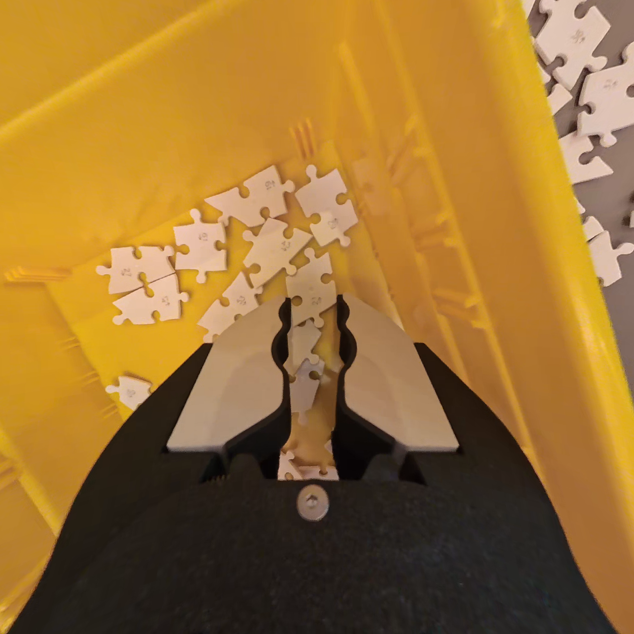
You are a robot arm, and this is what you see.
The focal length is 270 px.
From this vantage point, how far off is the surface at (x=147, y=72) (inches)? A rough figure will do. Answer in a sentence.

The depth of the surface at (x=147, y=72) is 3 inches.

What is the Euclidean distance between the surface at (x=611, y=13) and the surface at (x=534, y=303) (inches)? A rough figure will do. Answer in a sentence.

The surface at (x=611, y=13) and the surface at (x=534, y=303) sit about 7 inches from each other.

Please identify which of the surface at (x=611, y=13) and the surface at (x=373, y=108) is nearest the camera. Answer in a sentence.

In this photo, of the surface at (x=611, y=13) and the surface at (x=373, y=108), the one closer to the camera is the surface at (x=373, y=108).

